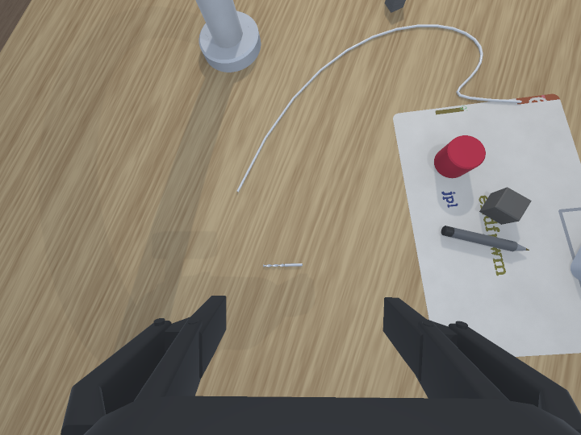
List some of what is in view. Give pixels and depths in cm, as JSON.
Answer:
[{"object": "cylinder", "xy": [459, 156], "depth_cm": 28.1}, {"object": "cube", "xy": [505, 206], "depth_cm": 27.3}, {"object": "marker", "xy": [482, 238], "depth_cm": 28.5}]

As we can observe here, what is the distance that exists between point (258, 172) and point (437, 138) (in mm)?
243

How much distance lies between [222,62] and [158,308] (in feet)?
1.152

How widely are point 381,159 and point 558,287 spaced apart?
0.817 feet

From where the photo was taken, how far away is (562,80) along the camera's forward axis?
0.323 m

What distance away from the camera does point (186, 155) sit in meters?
0.349

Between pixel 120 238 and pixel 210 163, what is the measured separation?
0.524 feet

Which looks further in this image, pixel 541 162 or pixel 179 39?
pixel 179 39

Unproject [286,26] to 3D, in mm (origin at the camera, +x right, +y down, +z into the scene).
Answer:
(-7, -292, 373)

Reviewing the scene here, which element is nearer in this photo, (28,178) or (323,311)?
(323,311)

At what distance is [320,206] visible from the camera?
320mm

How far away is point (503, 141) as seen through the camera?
1.033 feet

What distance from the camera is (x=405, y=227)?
0.306m

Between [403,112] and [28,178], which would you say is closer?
[403,112]

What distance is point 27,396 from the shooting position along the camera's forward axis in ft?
1.012

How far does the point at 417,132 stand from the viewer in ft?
1.071

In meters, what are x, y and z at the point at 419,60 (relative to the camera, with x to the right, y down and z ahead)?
(0.182, -0.224, 0.345)

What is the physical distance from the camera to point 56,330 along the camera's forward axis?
1.050 feet
